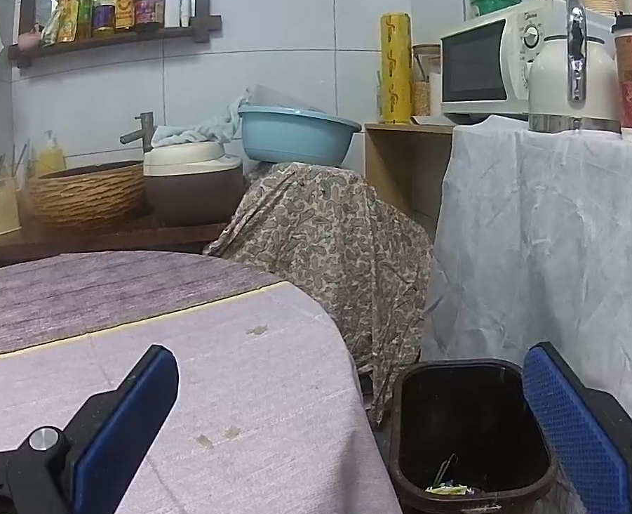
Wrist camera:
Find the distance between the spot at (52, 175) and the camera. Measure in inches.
44.8
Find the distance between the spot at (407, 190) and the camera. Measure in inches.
60.6
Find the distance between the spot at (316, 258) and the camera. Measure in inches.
41.5
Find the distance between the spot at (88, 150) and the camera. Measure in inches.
51.0
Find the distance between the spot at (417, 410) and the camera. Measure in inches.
26.9
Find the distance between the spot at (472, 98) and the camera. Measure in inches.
37.3
